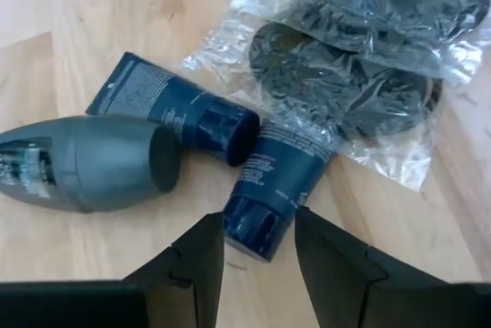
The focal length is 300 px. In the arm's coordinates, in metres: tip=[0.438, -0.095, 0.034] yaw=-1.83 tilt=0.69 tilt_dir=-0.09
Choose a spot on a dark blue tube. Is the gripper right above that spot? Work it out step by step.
Dark blue tube: at (277, 186)
Spot straight below the gripper: (258, 222)
Offset right in the picture ≈ 0.009 m
Offset up in the picture ≈ 0.015 m
Picture right, in the arm's axes = (cos(yaw), sin(yaw)) = (cos(-1.83), sin(-1.83)) = (-0.256, -0.967)
Picture up, in the arm's axes = (-sin(yaw), cos(yaw)) = (0.967, -0.256)
Move = offset right × picture right + offset up × picture up = 0.009 × (-0.256, -0.967) + 0.015 × (0.967, -0.256) = (0.012, -0.013) m
New position = tip + move = (0.438, -0.095) + (0.012, -0.013) = (0.450, -0.108) m
Distance to move = √(0.012² + (-0.013)²) = 0.018 m
Lined up (within 0.02 m)? 0.018 < 0.02, so yes
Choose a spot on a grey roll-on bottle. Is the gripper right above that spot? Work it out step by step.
Grey roll-on bottle: at (77, 162)
Spot straight below the gripper: (258, 222)
Offset right in the picture ≈ -0.074 m
Offset up in the picture ≈ 0.024 m
Picture right, in the arm's axes = (cos(yaw), sin(yaw)) = (cos(-1.83), sin(-1.83)) = (-0.256, -0.967)
Picture up, in the arm's axes = (-sin(yaw), cos(yaw)) = (0.967, -0.256)
Move = offset right × picture right + offset up × picture up = -0.074 × (-0.256, -0.967) + 0.024 × (0.967, -0.256) = (0.042, 0.065) m
New position = tip + move = (0.438, -0.095) + (0.042, 0.065) = (0.480, -0.030) m
Distance to move = √(0.042² + 0.065²) = 0.077 m
Lined up (within 0.02 m)? 0.077 ≥ 0.02, so no
